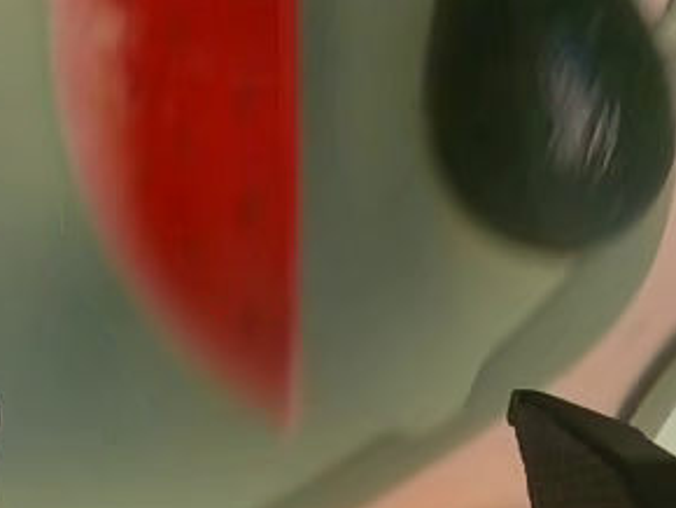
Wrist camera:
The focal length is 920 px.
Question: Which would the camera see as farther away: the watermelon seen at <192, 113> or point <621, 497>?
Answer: watermelon seen at <192, 113>

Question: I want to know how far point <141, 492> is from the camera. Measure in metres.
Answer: 0.228

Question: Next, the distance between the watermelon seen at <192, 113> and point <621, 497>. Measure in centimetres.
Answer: 14.4

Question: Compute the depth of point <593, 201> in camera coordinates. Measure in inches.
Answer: 9.2

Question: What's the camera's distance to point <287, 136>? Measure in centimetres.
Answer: 23.0

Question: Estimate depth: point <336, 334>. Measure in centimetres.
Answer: 25.0

